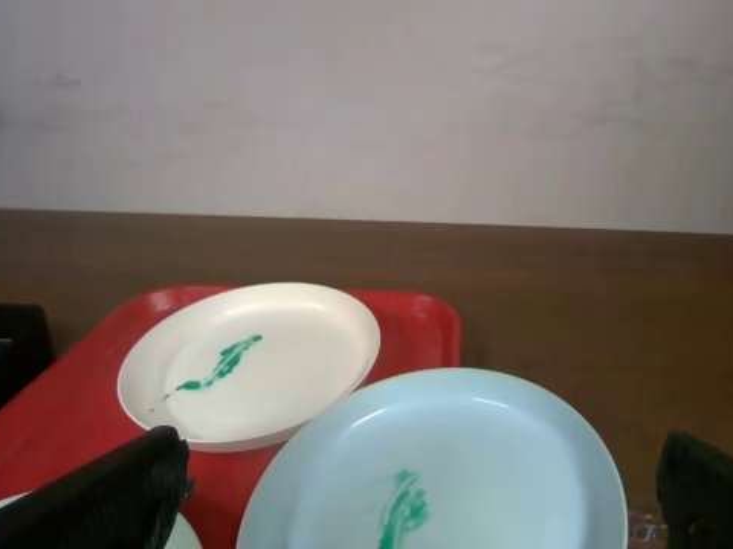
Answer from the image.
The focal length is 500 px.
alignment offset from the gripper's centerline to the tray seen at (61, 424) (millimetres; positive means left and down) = 242, 159
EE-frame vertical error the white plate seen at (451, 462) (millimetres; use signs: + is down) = 145
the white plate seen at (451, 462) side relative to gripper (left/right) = right
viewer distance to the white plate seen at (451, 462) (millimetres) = 283
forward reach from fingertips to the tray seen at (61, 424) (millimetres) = 185
